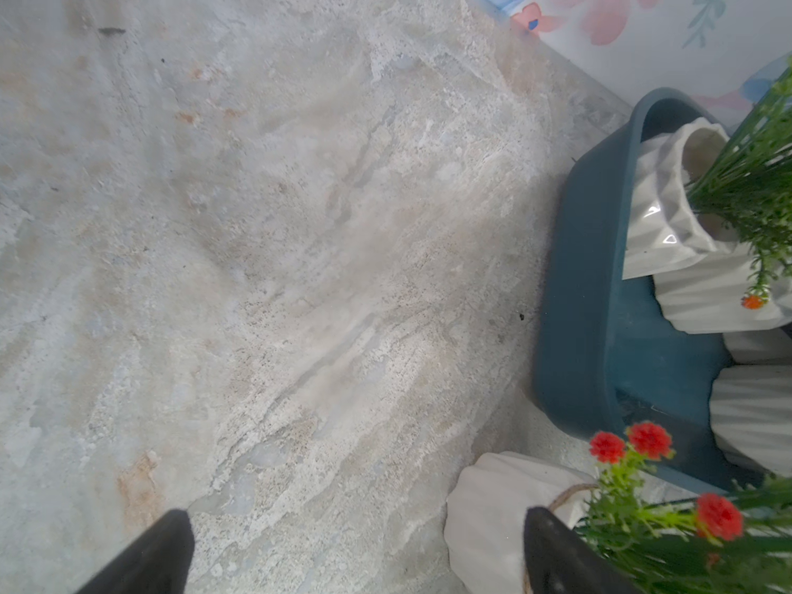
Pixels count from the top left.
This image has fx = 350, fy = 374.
In the gripper's forward direction, the gap from the tips to the white pot at 510,482 measures 0.08 metres.
For the TCP to aim directly at the potted gypsophila at 728,559, the required in-plane correction is 0.13 metres to the right and 0.03 metres down.
The fingertips would draw even with the potted gypsophila at 728,559 after a forward move of 0.01 metres.
